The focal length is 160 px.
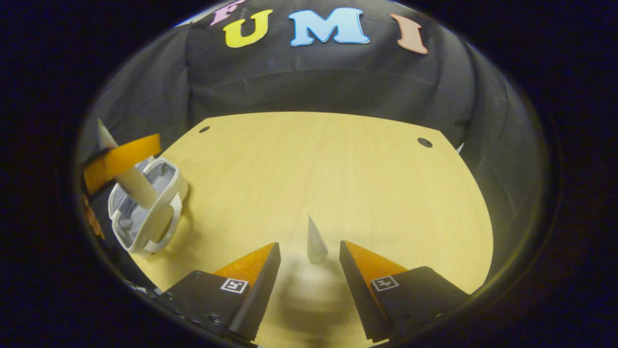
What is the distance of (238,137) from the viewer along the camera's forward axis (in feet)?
1.480

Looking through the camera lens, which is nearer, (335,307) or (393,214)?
(335,307)

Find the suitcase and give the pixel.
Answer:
(171, 181)

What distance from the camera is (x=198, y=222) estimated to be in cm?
24.0

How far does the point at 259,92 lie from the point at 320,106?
0.301 m

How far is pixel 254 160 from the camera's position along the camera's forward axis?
0.344m

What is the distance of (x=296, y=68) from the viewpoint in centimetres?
47.7

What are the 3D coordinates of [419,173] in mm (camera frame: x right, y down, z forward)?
(259, -40, 287)

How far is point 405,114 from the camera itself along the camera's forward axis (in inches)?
19.75

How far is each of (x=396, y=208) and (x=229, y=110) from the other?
0.899 meters

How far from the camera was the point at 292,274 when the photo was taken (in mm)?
180

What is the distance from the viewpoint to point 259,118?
0.554 meters

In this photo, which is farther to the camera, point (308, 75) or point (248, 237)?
point (308, 75)

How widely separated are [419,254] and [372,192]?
15.1 centimetres

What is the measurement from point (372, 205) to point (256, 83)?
0.745 metres

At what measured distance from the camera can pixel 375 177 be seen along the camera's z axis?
28.7 centimetres

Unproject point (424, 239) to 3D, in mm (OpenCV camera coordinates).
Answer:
(195, 93, 191)

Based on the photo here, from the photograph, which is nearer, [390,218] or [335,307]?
[335,307]
